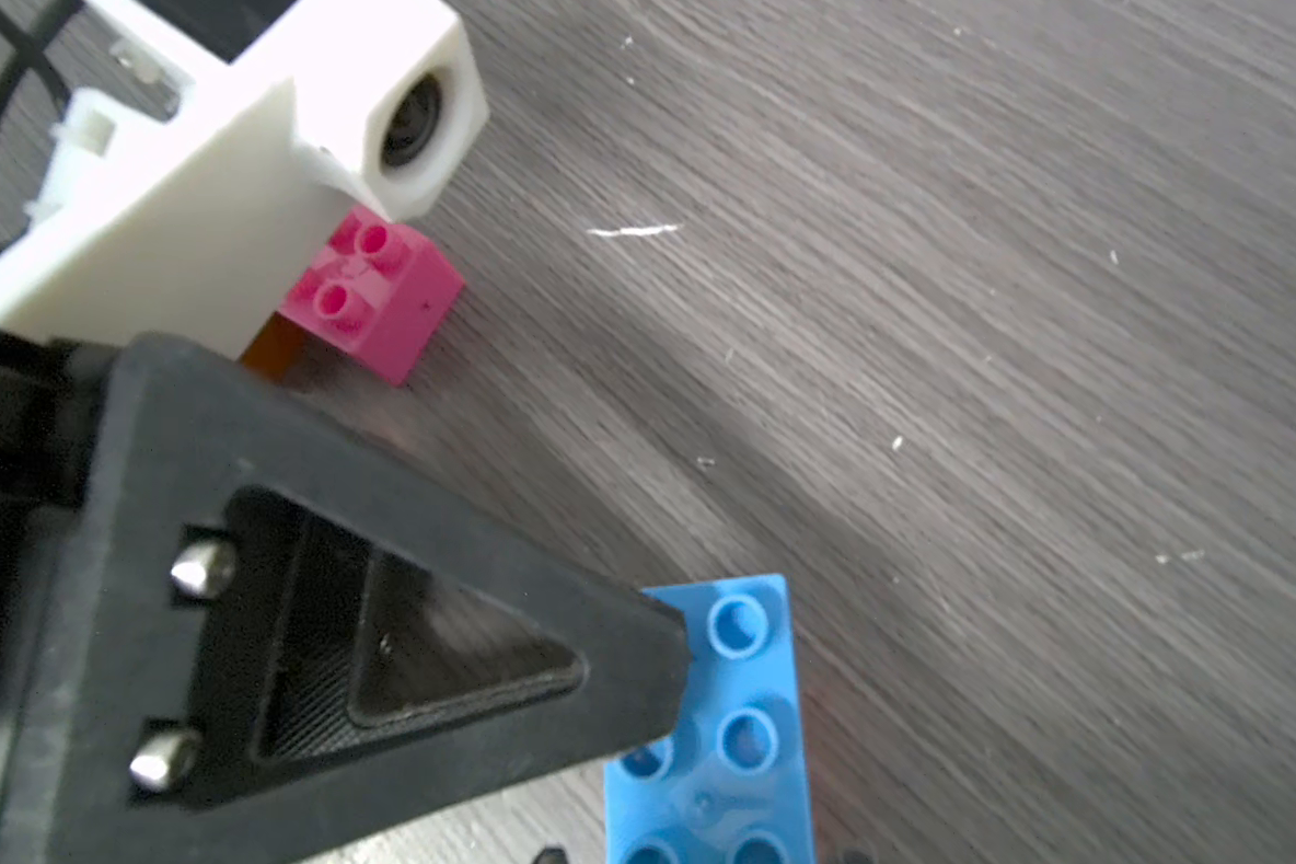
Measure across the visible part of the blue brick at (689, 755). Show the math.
True size ≈ 2.8 cm
Edges: (612, 761), (802, 747)
Size in the image = √((802 - 612)² + (761 - 747)²) = 191 px
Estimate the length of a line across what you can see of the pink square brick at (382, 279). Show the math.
True size ≈ 3.0 cm
Edges: (338, 348), (414, 230)
Size in the image = √((414 - 338)² + (348 - 230)²) = 140 px
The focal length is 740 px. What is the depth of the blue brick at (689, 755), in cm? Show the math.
Depth = focal length · true size / size in the image = 740 · 2.8 / 191 = 10.8 cm
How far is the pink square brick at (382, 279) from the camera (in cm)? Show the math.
Depth = focal length · true size / size in the image = 740 · 3.0 / 140 = 15.9 cm
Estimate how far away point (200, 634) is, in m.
0.09
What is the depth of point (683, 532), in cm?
16.1
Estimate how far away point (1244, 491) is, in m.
0.14
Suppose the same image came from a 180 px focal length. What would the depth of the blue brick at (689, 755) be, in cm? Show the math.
Depth = focal length · true size / size in the image = 180 · 2.8 / 191 = 2.6 cm
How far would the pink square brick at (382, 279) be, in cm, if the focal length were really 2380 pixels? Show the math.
Depth = focal length · true size / size in the image = 2380 · 3.0 / 140 = 51.0 cm
